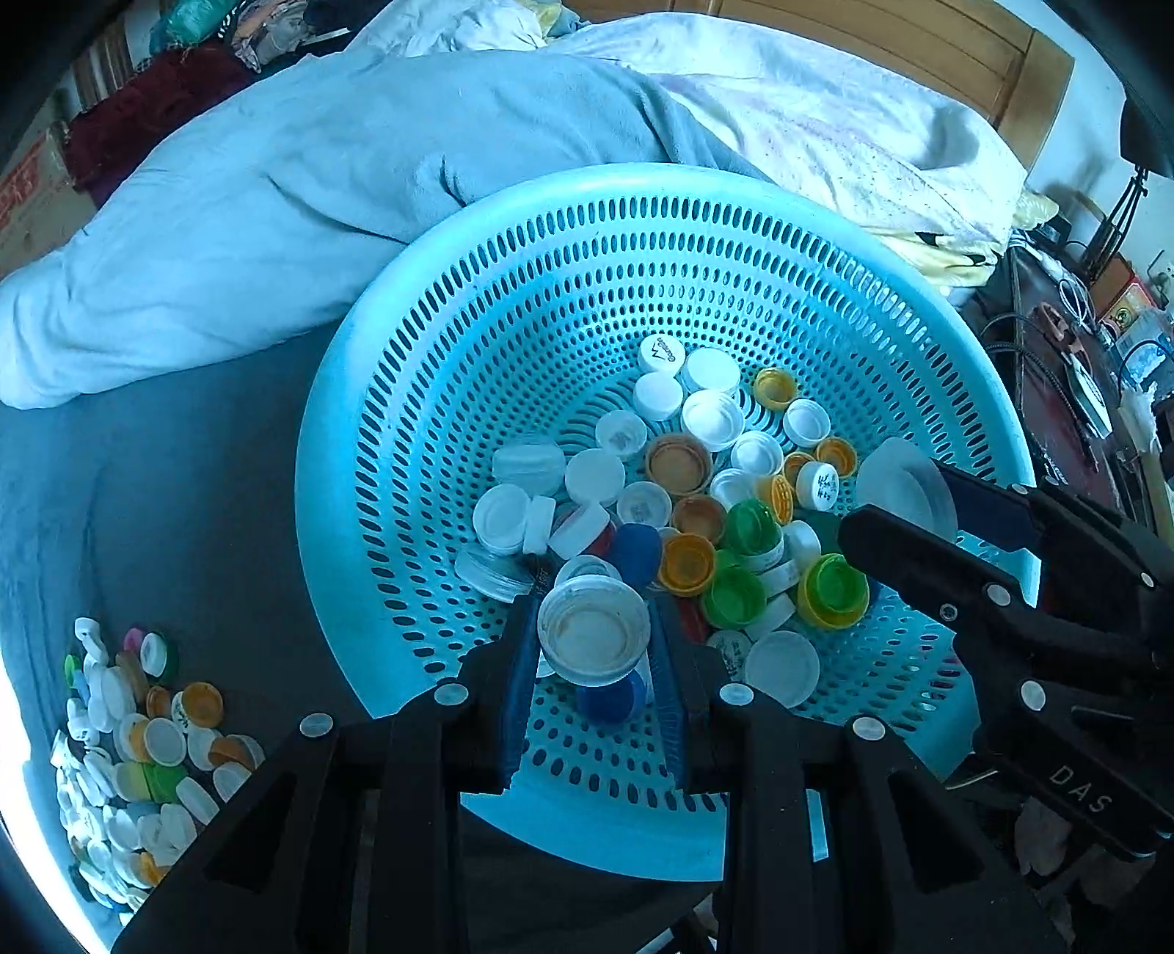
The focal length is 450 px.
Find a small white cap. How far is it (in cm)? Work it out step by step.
Pixel: (658, 395)
Edge pixels: (632, 397), (683, 397)
Apparent span = 683 - 632 = 51 px
Actual span ≈ 3.3 cm
Depth = focal length · actual span / apparent span = 450 · 3.3 / 51 = 29.1 cm
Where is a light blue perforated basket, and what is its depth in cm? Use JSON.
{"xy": [511, 323], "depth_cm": 25.9}
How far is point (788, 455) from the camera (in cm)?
26.0
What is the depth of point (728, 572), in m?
0.213
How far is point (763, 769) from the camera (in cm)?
5.8
